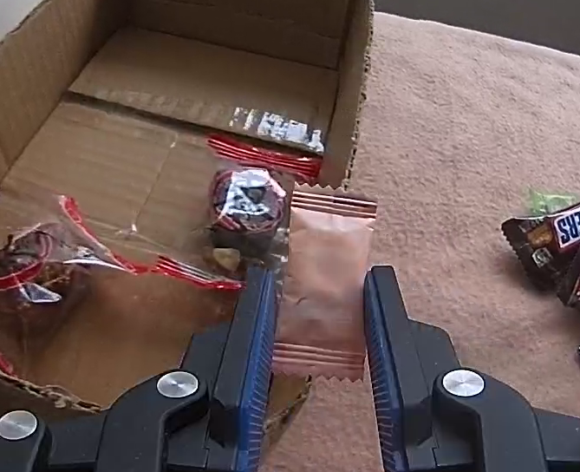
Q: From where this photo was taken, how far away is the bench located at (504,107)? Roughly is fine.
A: Roughly 33 cm.
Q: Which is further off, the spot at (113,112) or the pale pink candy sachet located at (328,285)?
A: The spot at (113,112).
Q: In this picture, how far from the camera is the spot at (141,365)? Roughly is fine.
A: Roughly 20 cm.
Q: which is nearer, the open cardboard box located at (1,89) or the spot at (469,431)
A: The spot at (469,431).
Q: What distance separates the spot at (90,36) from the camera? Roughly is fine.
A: Roughly 29 cm.
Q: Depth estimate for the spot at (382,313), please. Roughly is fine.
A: Roughly 11 cm.
